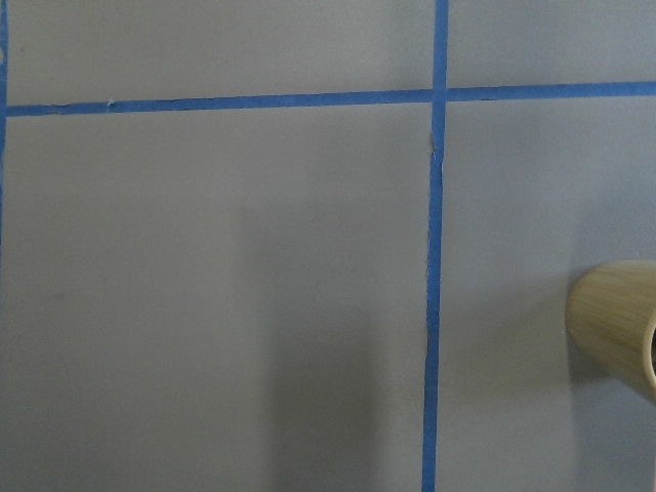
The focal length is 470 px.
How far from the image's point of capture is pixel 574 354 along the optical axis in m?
0.348

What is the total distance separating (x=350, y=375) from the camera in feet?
1.240

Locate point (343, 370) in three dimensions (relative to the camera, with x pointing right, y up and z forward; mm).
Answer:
(12, -101, 379)

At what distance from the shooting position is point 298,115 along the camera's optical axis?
0.386 meters

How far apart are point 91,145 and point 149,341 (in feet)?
0.595

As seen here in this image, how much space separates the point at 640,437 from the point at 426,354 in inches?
6.30

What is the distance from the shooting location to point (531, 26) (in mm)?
353

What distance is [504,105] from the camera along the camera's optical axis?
357 millimetres

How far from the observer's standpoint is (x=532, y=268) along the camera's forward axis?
353 mm

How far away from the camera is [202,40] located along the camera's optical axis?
0.401 metres

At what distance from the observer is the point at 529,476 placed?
353 millimetres

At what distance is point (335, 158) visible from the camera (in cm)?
38.0

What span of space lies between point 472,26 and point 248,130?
0.193 metres

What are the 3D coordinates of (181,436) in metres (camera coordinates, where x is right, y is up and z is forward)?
(-0.126, -0.164, 0.404)

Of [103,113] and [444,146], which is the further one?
[103,113]

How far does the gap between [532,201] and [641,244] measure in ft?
0.264

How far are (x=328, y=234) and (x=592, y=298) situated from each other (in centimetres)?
19.1

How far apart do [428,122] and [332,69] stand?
3.50 inches

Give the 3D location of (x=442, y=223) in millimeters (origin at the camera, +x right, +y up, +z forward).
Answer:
(87, 16, 365)

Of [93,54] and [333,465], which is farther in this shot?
[93,54]
